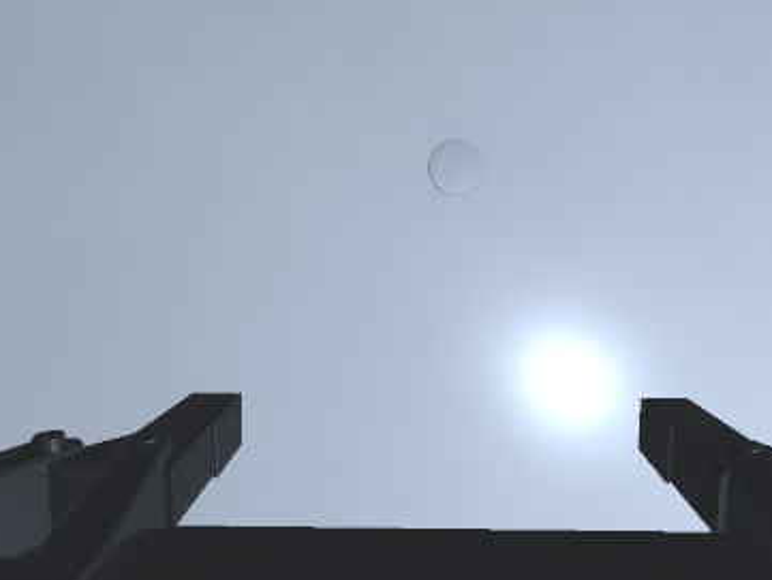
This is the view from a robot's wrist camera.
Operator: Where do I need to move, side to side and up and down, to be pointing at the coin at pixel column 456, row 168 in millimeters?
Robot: To line the gripper up with the coin at pixel column 456, row 168, it should move 10mm right and 57mm up.
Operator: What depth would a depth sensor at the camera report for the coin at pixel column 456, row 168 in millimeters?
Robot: The coin at pixel column 456, row 168 is at a depth of 297mm.
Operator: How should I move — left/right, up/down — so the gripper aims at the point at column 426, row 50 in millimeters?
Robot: Pointing the fingers straight at the point at column 426, row 50 calls for a shift of 3mm left and 105mm up.
